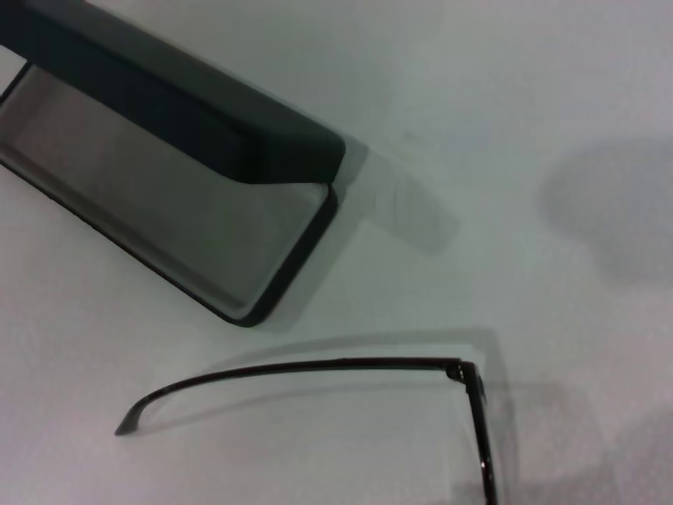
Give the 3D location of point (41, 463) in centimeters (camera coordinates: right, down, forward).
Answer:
(-12.3, 8.5, 26.2)

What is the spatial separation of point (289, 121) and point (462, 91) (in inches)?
2.87

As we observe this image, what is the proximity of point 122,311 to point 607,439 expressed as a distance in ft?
0.632

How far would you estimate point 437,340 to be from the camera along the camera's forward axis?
23.6 cm

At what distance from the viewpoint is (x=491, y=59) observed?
0.832 ft

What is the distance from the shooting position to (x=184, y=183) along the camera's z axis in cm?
26.7

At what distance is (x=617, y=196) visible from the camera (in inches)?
9.11

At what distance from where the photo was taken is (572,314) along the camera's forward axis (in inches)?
8.96

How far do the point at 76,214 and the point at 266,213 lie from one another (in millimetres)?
89

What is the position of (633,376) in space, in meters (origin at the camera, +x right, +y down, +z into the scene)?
(0.099, 0.041, 0.219)

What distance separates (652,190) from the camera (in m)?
0.228

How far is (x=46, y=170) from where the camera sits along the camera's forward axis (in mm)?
284

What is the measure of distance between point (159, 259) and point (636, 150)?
0.189 meters

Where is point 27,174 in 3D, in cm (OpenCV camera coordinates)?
(-14.0, -3.6, 28.5)

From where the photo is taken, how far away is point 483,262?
238 mm

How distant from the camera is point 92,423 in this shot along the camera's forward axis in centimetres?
26.1

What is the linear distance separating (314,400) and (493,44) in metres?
0.156

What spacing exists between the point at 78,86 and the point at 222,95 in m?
0.044
